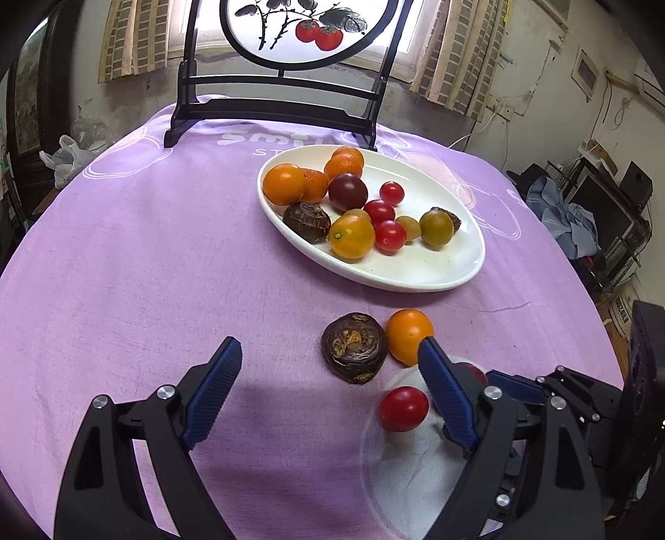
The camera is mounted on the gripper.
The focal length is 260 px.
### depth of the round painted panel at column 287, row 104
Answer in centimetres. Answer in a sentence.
Looking through the camera, the round painted panel at column 287, row 104 is about 37.3 centimetres away.

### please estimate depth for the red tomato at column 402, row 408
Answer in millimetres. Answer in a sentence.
The red tomato at column 402, row 408 appears at a camera distance of 128 millimetres.

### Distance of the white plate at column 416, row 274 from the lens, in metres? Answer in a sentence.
The range from the camera to the white plate at column 416, row 274 is 0.226 metres.

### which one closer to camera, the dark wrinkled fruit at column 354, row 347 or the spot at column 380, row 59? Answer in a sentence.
When the dark wrinkled fruit at column 354, row 347 and the spot at column 380, row 59 are compared by distance to the camera, the closer is the dark wrinkled fruit at column 354, row 347.

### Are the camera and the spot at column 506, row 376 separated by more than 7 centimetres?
yes

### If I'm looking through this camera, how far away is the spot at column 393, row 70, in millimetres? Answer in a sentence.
The camera is separated from the spot at column 393, row 70 by 762 millimetres.

